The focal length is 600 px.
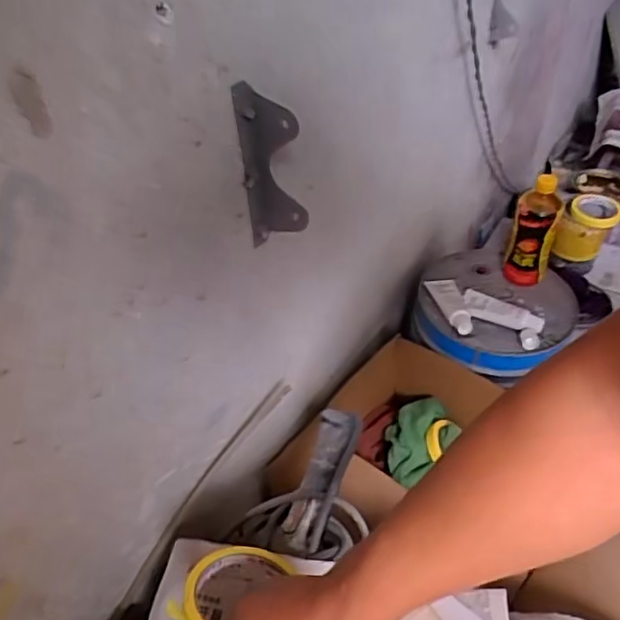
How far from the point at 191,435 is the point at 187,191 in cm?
27.2

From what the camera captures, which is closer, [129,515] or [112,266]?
[112,266]

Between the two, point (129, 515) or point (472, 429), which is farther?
point (129, 515)

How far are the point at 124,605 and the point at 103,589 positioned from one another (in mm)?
52

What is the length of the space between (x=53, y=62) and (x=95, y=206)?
98mm

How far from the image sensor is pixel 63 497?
1.662ft

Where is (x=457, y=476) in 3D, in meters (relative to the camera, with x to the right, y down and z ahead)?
(0.088, 0.099, 0.358)

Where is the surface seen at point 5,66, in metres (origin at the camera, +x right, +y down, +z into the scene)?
(-0.172, -0.137, 0.341)

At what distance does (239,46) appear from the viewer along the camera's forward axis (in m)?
0.642

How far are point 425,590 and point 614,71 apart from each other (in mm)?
2525

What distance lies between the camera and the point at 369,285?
1018 mm

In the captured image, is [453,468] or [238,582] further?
[238,582]

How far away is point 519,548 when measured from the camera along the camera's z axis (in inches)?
13.62

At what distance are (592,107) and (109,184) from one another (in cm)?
210.8

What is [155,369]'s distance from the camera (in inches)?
21.49

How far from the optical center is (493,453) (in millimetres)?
348

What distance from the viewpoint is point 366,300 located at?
102.7 cm

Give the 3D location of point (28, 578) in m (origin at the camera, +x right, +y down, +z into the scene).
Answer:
(-0.236, 0.226, 0.508)

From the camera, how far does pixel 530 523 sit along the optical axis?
338 mm

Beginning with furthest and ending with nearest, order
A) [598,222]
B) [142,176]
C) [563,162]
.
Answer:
[563,162], [598,222], [142,176]

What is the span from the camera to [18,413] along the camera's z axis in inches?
17.02

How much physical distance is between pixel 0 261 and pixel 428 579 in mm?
330

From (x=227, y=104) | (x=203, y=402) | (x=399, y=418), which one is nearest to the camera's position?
(x=227, y=104)
